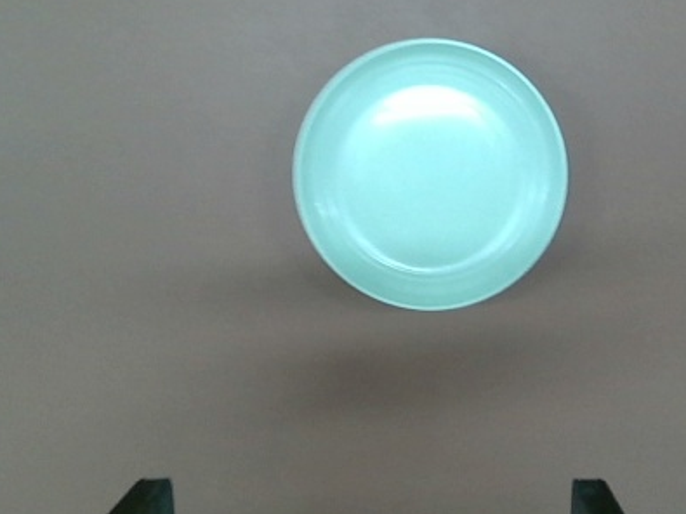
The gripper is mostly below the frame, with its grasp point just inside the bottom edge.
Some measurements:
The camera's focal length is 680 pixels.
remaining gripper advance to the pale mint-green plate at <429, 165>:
35.4 cm
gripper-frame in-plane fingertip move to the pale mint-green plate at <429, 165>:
Right by 1.9 cm / up by 8.7 cm
